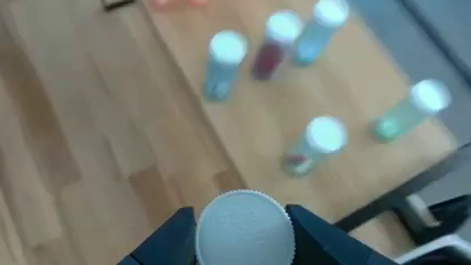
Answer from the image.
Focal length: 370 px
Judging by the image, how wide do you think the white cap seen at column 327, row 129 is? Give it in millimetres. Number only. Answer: 29
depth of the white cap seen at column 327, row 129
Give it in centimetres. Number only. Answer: 25
